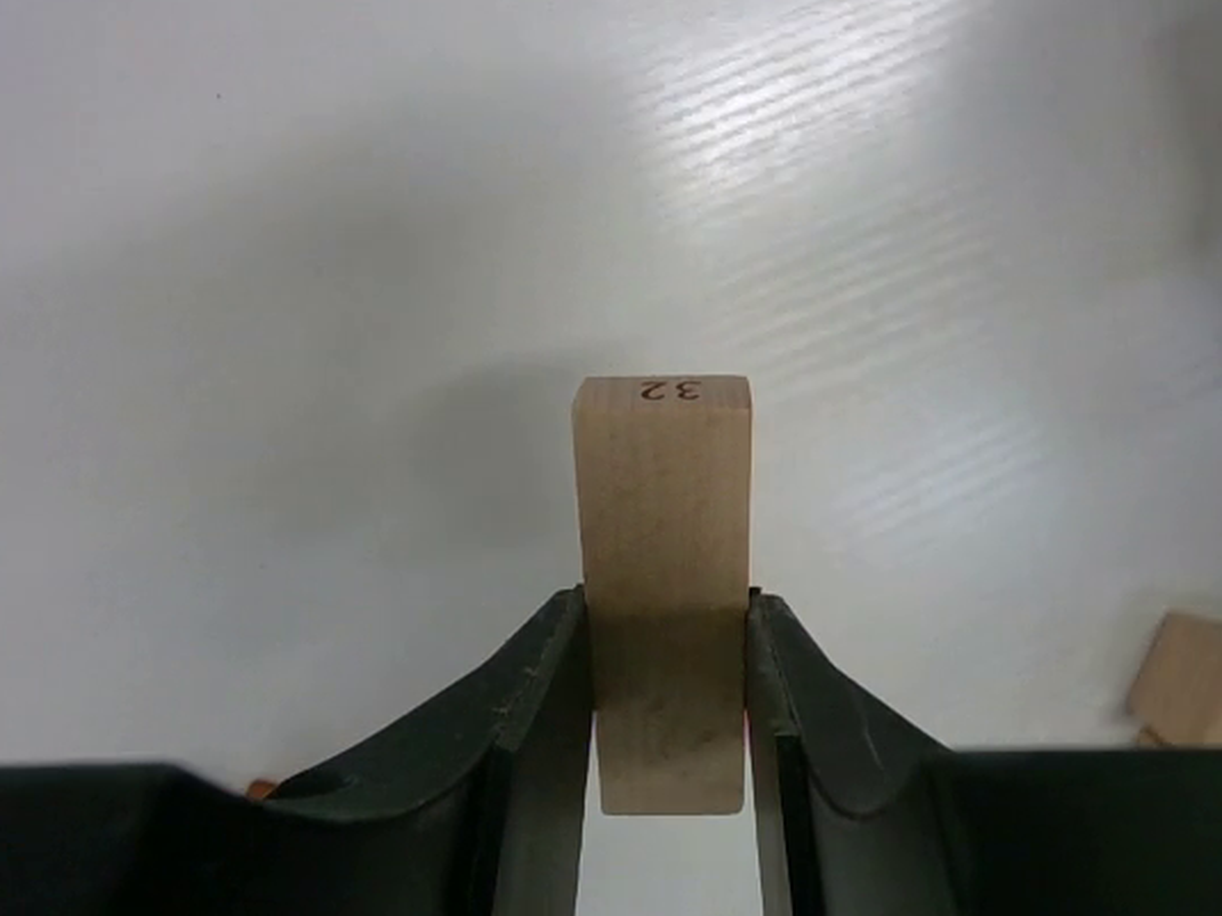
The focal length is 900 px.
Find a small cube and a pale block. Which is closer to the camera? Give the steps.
Small cube: pixel (1216, 688), depth ≈ 22.1 cm
Pale block: pixel (663, 444), depth ≈ 12.3 cm
Comparison: 12.3 < 22.1
Answer: pale block
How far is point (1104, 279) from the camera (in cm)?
20.7
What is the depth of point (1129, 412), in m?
0.219
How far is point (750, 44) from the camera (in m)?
0.182
